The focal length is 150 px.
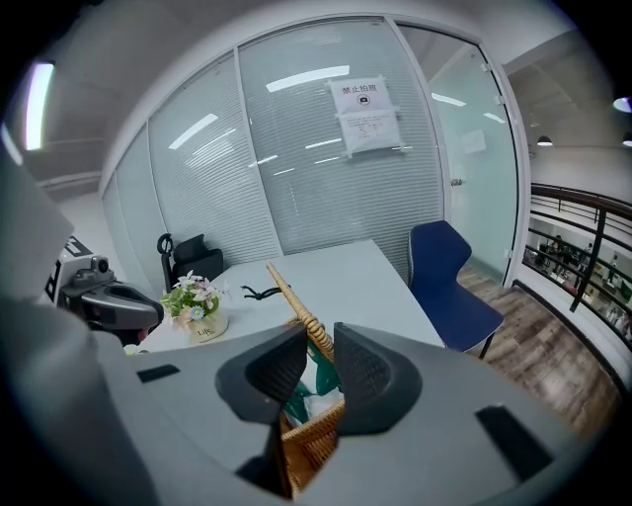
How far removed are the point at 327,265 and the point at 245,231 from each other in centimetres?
62.6

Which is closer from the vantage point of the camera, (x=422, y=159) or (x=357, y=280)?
(x=357, y=280)

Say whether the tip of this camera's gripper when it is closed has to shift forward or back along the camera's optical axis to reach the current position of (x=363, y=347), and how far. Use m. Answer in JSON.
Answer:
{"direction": "back", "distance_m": 0.032}

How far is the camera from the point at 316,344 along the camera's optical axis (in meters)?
0.11

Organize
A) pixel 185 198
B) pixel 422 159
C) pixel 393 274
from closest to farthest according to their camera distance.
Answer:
pixel 393 274 → pixel 422 159 → pixel 185 198

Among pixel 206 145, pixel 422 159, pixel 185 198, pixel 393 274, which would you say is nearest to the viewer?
pixel 393 274

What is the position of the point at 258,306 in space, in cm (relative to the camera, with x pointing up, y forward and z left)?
(-19.3, 48.3, 21.3)

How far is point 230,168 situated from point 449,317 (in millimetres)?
1497

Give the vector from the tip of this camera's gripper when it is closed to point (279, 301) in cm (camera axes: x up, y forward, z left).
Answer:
(-11.9, 38.1, 12.7)

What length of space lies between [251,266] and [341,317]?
734 mm

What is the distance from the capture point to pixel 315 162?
768mm

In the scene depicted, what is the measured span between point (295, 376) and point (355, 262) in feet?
1.88

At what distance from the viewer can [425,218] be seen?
80.6 cm

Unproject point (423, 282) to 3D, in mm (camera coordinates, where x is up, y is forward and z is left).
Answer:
(-155, 664, -529)

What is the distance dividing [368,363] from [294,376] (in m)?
0.06

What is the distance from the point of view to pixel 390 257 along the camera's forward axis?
91.0cm

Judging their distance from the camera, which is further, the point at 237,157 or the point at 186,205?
the point at 186,205

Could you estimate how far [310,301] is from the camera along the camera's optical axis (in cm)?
45.4

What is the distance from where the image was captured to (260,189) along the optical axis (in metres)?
0.83

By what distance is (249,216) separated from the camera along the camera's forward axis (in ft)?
2.96

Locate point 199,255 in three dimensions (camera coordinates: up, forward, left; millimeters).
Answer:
(-27, 909, 860)

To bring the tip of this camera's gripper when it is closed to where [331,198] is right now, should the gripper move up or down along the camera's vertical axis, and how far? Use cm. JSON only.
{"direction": "up", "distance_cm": 36.1}

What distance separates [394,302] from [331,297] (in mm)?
185

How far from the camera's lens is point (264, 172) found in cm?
81.1

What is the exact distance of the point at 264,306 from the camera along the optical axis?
0.47 metres

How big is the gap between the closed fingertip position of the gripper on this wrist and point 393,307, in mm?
322

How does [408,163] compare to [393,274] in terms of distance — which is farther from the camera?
[408,163]
